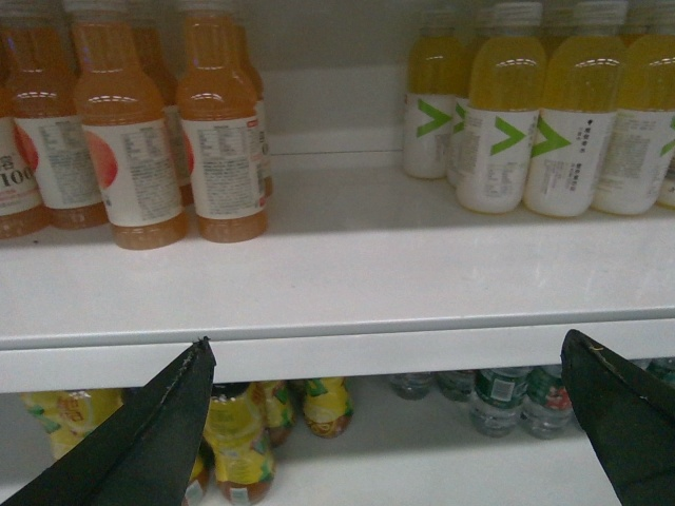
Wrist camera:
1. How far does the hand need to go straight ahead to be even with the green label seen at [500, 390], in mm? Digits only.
275
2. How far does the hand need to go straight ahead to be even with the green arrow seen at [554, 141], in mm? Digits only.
305
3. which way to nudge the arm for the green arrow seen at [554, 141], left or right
right
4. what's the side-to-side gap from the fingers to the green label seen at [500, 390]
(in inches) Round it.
7 to the right
